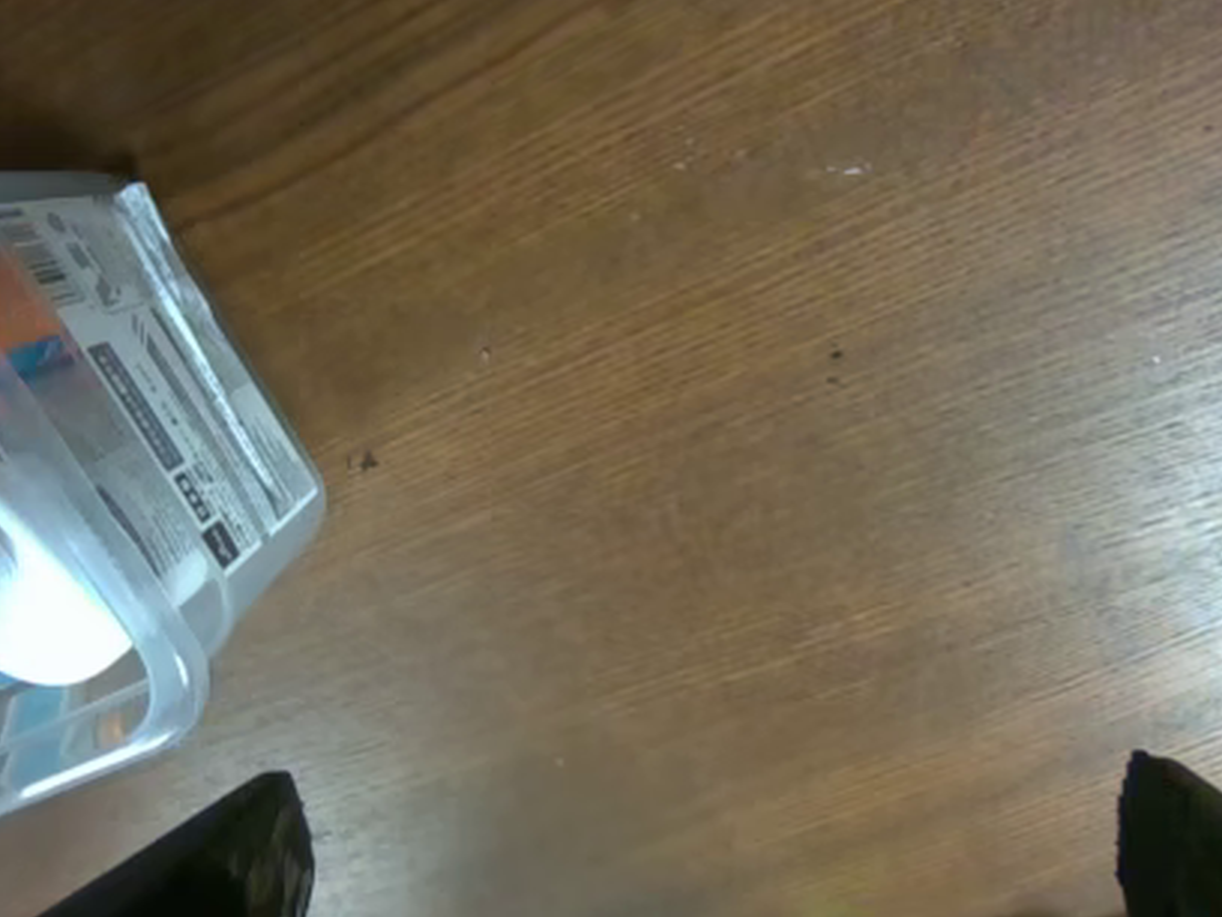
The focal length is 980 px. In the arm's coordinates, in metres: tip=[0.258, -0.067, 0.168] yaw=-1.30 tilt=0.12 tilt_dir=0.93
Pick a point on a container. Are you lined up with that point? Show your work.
Container: at (154, 486)
Spot straight below the gripper: (728, 387)
Gap right in the picture ~ -0.120 m
Gap up in the picture ~ -0.007 m
Picture right, in the arm's axes = (cos(yaw), sin(yaw)) = (cos(-1.30), sin(-1.30)) = (0.267, -0.964)
Picture up, in the arm's axes = (-sin(yaw), cos(yaw)) = (0.964, 0.267)
Move = gap right * picture right + gap up * picture up = -0.120 * (0.267, -0.964) + (-0.007) * (0.964, 0.267) = (-0.039, 0.114) m
Goal = tip + move = (0.258, -0.067) + (-0.039, 0.114) = (0.219, 0.047) m
Length of the move = sqrt((-0.039)**2 + 0.114**2) = 0.120 m
Lined up (within 0.02 m)? 0.120 >= 0.02, so no
